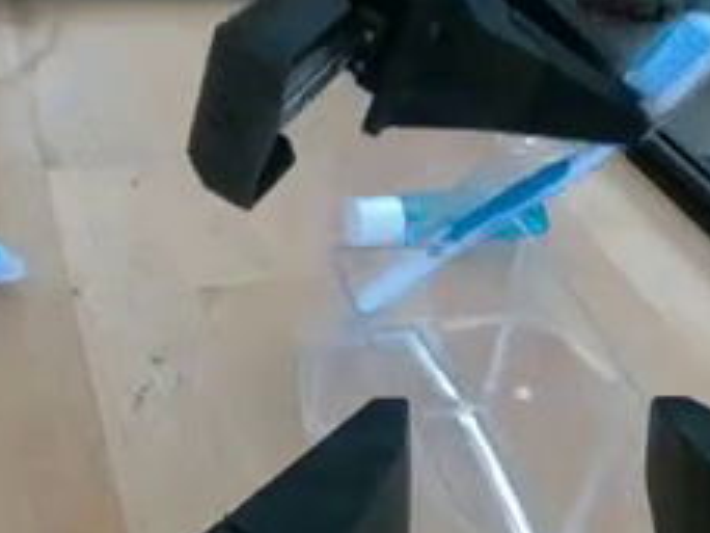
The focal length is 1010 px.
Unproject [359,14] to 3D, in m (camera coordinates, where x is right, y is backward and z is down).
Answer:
(0.002, -0.266, -0.067)

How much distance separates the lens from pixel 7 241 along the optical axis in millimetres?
414

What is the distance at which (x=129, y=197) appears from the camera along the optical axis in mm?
450

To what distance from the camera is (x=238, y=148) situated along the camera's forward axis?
0.241 m

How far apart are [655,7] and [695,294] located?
293.3 centimetres

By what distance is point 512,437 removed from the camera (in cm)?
35.5

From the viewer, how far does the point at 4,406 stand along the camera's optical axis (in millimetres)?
340

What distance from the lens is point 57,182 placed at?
1.492 ft

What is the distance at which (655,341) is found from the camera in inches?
16.21

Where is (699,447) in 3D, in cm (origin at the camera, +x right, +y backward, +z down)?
(3.1, -8.8, 1.6)

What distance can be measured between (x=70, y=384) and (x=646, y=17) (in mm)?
3077

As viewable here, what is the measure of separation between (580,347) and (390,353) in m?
0.079

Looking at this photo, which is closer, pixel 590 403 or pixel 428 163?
pixel 590 403

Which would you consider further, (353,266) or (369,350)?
(353,266)

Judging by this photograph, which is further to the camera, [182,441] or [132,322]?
[132,322]

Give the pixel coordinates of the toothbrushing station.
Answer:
(474, 494)

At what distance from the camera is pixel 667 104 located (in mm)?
286

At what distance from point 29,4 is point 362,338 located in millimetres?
342
